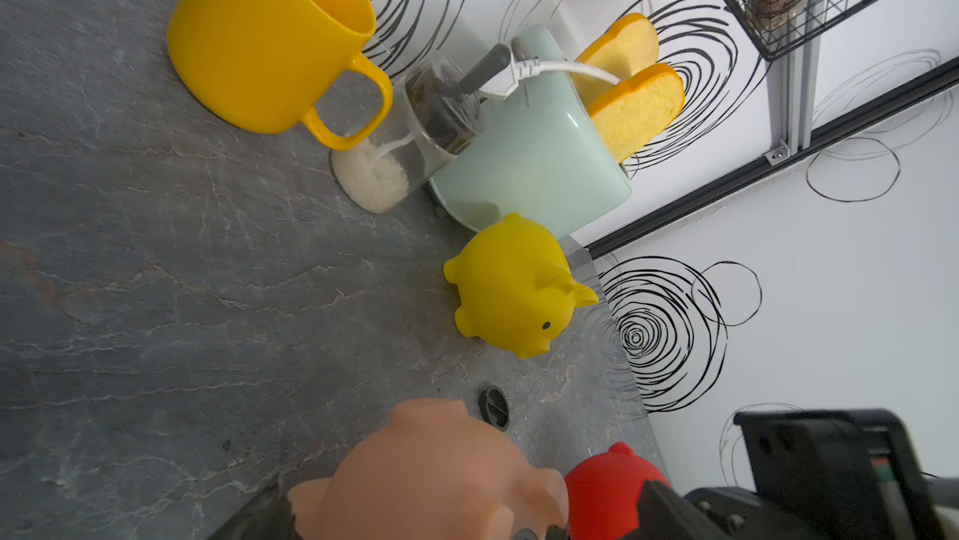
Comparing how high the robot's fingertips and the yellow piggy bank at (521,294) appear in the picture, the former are lower.
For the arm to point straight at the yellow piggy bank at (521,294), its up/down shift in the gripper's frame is 6.6 cm down.
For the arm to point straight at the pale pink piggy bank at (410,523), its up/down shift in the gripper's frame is 4.5 cm down.
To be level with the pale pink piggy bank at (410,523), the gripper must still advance 2.1 cm.
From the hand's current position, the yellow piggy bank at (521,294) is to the right.
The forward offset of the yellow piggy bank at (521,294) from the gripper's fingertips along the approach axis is 21.0 cm.
